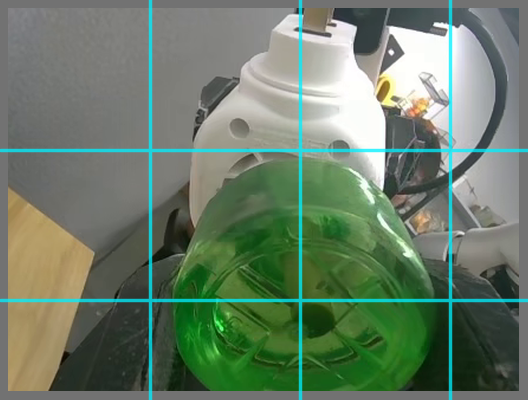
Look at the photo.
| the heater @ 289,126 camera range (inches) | 4.5 |
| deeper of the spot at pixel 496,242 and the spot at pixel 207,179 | spot at pixel 496,242 |
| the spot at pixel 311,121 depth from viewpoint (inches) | 4.5 |
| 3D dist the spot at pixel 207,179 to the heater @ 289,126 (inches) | 1.0 |
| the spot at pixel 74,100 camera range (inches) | 29.1 |
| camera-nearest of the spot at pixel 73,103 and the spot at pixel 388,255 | spot at pixel 388,255 |
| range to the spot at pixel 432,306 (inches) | 3.0 |
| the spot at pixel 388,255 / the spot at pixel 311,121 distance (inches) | 2.0 |
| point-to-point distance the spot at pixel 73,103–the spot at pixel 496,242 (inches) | 25.3 |
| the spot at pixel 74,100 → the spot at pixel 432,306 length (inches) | 29.9 |
